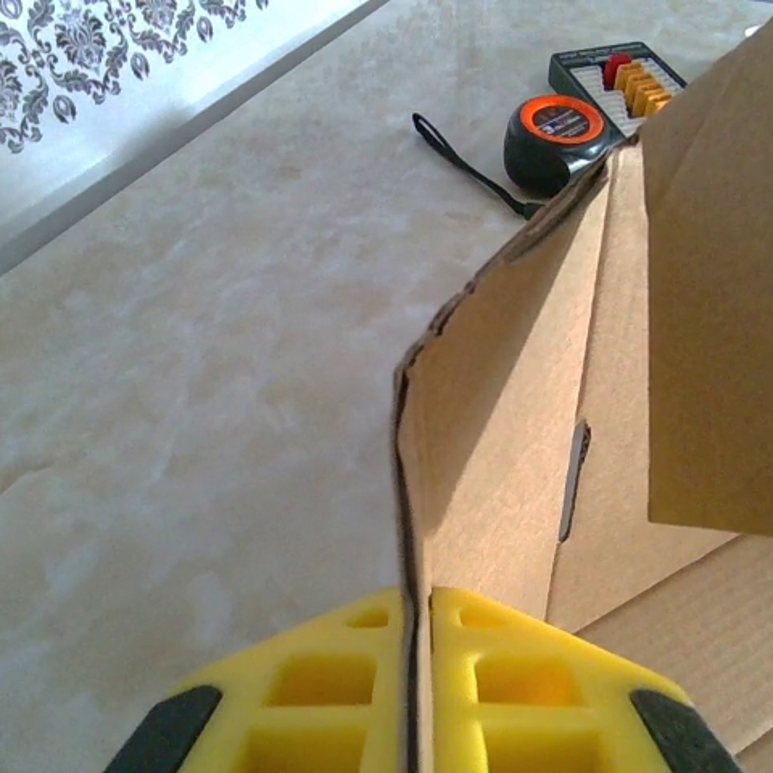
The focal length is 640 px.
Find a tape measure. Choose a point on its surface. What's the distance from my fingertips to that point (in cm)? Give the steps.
Where the fingertips would meet: pixel (424, 623), depth: about 9.4 cm
Tape measure: pixel (556, 132), depth: about 32.9 cm
Forward = object depth - fingertip depth = 32.9 - 9.4 = 23.5 cm
Right of the fingertips: about 7.1 cm
Down from the fingertips: about -16.9 cm
Total distance = sqrt(forward^2 + right^2 + down^2) = sqrt(23.5^2 + 7.1^2 + (-16.9)^2) = 29.8 cm
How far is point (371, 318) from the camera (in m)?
0.301
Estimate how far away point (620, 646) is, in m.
0.197
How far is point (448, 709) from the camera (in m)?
0.061
